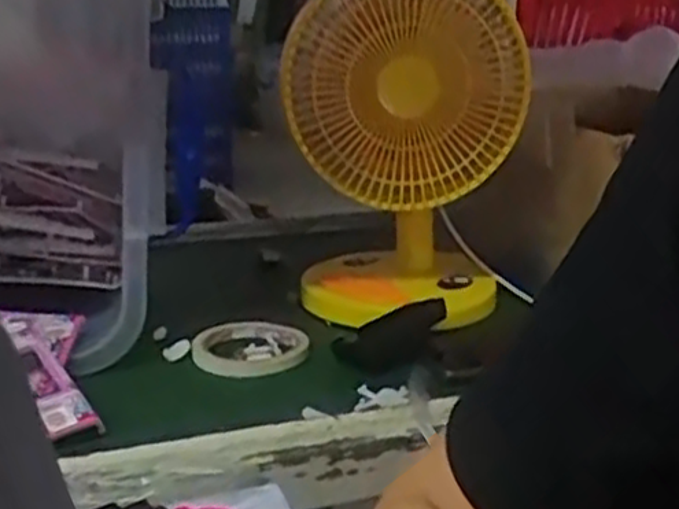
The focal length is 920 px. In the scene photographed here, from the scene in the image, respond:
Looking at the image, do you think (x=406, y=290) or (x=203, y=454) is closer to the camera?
(x=203, y=454)

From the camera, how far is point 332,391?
753 mm

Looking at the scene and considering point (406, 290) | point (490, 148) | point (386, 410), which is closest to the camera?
point (386, 410)

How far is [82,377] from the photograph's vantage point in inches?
29.30

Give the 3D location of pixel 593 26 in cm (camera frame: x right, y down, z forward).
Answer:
(64.4, -57.8, 232.9)

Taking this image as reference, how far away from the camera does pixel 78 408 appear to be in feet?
2.16

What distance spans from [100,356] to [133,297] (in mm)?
55

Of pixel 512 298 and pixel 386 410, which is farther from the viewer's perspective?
pixel 512 298

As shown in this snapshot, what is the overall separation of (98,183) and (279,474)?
0.41 metres

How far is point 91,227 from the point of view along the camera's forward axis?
33.80 inches

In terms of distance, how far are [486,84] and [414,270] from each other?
0.715ft

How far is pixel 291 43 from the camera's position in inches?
30.71

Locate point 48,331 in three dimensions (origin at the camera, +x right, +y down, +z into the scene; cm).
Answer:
(-23.8, 6.3, 76.4)

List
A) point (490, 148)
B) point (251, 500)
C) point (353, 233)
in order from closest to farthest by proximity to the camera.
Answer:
1. point (251, 500)
2. point (490, 148)
3. point (353, 233)

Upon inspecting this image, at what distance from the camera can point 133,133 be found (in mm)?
702

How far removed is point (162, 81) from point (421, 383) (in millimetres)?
314

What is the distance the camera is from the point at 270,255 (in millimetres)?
1047

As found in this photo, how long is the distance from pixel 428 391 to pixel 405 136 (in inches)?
9.00

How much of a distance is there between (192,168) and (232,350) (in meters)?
0.18

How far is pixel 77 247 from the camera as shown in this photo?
87.7cm

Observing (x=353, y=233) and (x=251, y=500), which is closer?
(x=251, y=500)

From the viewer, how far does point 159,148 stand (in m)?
0.74

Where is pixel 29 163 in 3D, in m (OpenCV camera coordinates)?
(-0.278, -0.081, 0.841)
